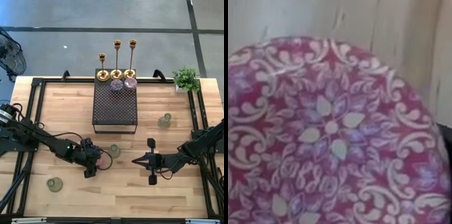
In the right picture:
Looking at this photo, is the spot at pixel (318,158) farther from the camera than the spot at pixel (435,18)? Write 1 for yes and 0 for no. 0
Distance of the spot at pixel (261,71) from the lens, in cm? 8.6 cm
I want to know how far the spot at pixel (382,15) is from the camera. (in cm) 13.5 cm
please estimate depth for the round pink patterned tin at (304,157)
(in cm) 8.8 cm
